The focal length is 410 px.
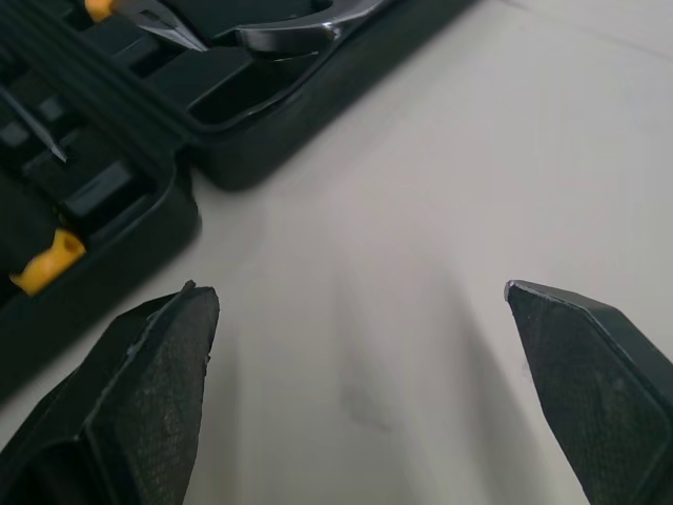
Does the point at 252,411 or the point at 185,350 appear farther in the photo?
the point at 252,411

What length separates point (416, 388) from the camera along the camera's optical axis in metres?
0.12

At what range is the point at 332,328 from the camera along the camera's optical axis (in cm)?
12.7

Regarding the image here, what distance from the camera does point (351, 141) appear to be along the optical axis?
166 millimetres

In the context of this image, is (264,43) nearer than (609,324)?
No

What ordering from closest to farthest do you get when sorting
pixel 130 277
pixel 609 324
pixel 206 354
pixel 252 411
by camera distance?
pixel 609 324
pixel 206 354
pixel 252 411
pixel 130 277

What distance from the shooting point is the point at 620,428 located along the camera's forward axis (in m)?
0.06

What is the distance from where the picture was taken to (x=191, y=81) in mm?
169

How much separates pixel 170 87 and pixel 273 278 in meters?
0.10

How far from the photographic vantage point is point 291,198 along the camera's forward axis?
15.5 cm

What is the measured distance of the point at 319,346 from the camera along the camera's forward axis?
0.410 feet

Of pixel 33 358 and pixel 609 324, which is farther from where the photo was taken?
pixel 33 358

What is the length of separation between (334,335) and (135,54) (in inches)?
6.40

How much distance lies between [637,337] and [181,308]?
7.8 cm

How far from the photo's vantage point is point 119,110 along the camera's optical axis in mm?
164

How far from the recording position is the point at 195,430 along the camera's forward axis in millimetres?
77

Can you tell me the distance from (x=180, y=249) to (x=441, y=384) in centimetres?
10.3

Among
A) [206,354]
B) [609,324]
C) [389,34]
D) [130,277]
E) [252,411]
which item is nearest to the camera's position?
[609,324]

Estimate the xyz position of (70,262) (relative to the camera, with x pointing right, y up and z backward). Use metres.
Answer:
(-0.085, -0.002, -0.131)

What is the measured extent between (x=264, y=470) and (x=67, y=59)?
0.20m

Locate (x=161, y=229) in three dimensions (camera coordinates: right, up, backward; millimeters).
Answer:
(-61, 9, -142)

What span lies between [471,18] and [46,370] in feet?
0.76

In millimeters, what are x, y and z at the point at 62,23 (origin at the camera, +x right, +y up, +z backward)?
(-133, 113, -198)
